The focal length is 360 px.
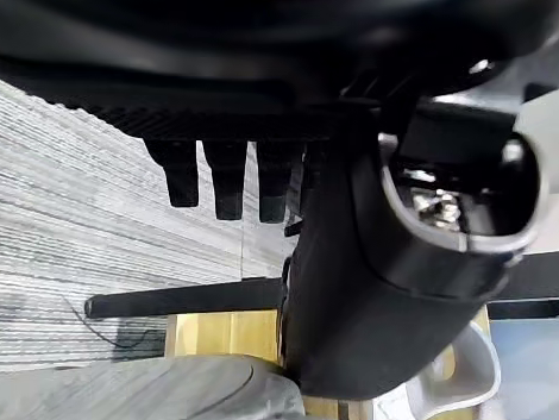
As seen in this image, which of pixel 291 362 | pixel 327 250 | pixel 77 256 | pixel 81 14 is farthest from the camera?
pixel 77 256

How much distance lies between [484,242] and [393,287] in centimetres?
1.6

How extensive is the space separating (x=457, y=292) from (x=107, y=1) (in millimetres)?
70

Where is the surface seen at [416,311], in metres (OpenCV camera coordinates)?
(0.025, 0.018, 0.067)

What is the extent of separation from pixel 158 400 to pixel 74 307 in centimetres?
69.9

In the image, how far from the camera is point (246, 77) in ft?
0.185

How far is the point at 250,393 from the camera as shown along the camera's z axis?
102mm

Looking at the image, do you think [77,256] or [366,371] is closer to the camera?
[366,371]

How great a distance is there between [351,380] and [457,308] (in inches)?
1.57

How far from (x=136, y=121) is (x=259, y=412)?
0.078 m

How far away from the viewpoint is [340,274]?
6.9cm

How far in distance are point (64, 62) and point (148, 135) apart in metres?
0.031

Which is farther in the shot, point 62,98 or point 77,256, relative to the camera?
point 77,256

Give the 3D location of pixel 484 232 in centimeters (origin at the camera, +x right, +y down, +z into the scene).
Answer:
(3.3, 0.4, 6.0)

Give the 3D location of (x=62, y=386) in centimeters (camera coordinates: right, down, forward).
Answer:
(-6.9, 5.6, 11.1)

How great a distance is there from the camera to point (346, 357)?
0.283 feet

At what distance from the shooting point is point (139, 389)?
4.31 inches

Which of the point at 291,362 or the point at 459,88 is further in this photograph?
the point at 291,362

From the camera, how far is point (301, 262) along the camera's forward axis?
0.268 feet

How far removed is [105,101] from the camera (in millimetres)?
63

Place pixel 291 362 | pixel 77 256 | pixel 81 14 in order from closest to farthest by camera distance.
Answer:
pixel 81 14
pixel 291 362
pixel 77 256

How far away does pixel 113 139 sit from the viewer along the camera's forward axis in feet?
2.585

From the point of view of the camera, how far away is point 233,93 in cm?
6.0
